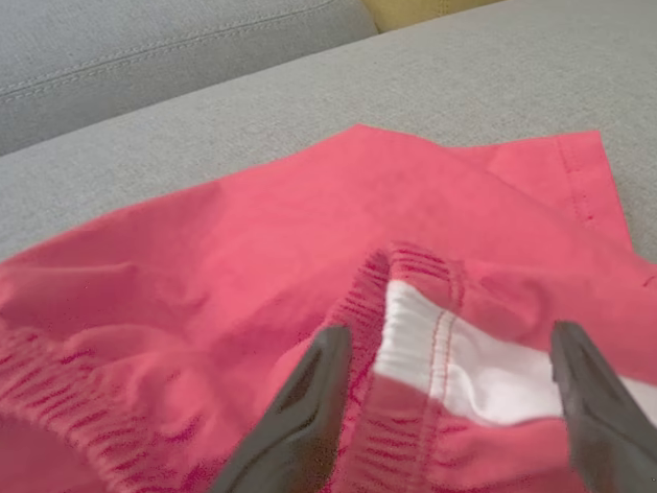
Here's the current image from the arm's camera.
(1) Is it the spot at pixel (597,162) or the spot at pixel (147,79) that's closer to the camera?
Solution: the spot at pixel (597,162)
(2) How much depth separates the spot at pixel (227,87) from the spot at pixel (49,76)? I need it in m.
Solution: 0.11m
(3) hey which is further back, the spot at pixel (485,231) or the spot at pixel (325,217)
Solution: the spot at pixel (325,217)
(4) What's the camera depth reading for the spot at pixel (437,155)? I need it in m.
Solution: 0.20m
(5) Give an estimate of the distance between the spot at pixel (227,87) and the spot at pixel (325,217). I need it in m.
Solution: 0.17m
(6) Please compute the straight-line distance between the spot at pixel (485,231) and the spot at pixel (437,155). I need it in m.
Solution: 0.04m
